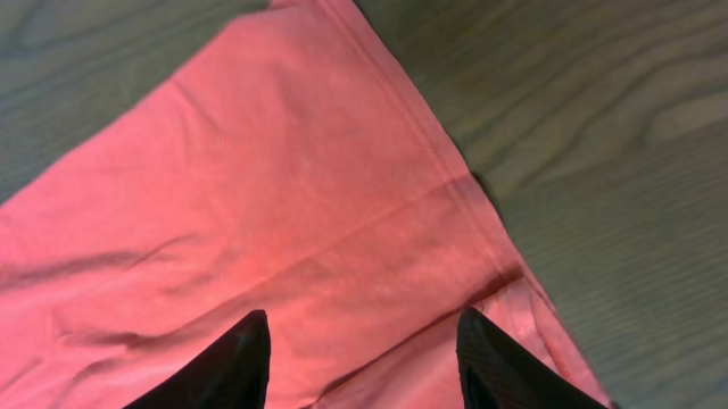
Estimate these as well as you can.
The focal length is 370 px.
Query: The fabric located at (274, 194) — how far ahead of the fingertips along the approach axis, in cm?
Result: Measured along the approach axis, the fingertips are short of the fabric located at (274, 194) by 17.3 centimeters.
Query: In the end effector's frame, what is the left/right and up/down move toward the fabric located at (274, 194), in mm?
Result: To line the gripper up with the fabric located at (274, 194) in its own frame, it should move 63 millimeters to the left and 34 millimeters down.
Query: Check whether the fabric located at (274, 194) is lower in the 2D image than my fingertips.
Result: No.
